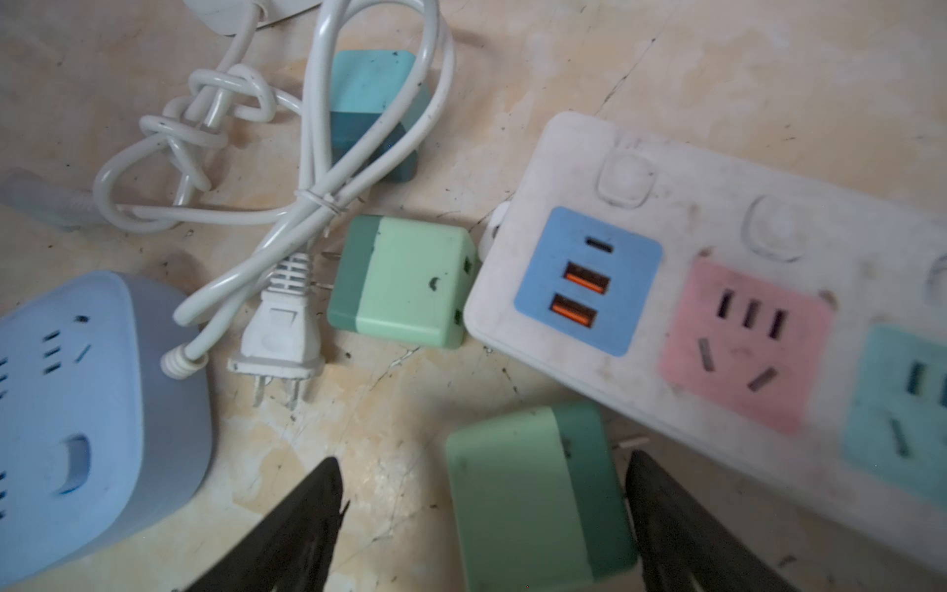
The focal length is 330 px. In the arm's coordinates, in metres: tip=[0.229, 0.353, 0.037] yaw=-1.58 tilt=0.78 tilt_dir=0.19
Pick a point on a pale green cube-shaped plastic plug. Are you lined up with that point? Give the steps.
Pale green cube-shaped plastic plug: at (533, 492)
Spot straight below the gripper: (476, 476)
Gap right in the picture ≈ 0.016 m
Gap up in the picture ≈ -0.003 m
Picture right, in the arm's axes = (cos(yaw), sin(yaw)) = (cos(-1.58), sin(-1.58)) = (-0.009, -1.000)
Picture up, in the arm's axes = (-sin(yaw), cos(yaw)) = (1.000, -0.009)
Move = gap right · picture right + gap up · picture up = 0.016 · (-0.009, -1.000) + (-0.003) · (1.000, -0.009) = (-0.003, -0.016) m
Target = tip + move = (0.229, 0.353) + (-0.003, -0.016) = (0.226, 0.337) m
Distance to move = √((-0.003)² + (-0.016)²) = 0.016 m
Lined up (within 0.02 m)? 0.016 < 0.02, so yes
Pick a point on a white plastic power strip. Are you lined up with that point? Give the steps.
White plastic power strip: at (564, 153)
Spot straight below the gripper: (476, 476)
Gap right in the picture ≈ 0.031 m
Gap up in the picture ≈ 0.090 m
Picture right, in the arm's axes = (cos(yaw), sin(yaw)) = (cos(-1.58), sin(-1.58)) = (-0.009, -1.000)
Picture up, in the arm's axes = (-sin(yaw), cos(yaw)) = (1.000, -0.009)
Move = gap right · picture right + gap up · picture up = 0.031 · (-0.009, -1.000) + 0.090 · (1.000, -0.009) = (0.090, -0.032) m
Target = tip + move = (0.229, 0.353) + (0.090, -0.032) = (0.319, 0.321) m
Distance to move = √(0.090² + (-0.032)²) = 0.096 m
Lined up (within 0.02 m)? 0.096 ≥ 0.02, so no
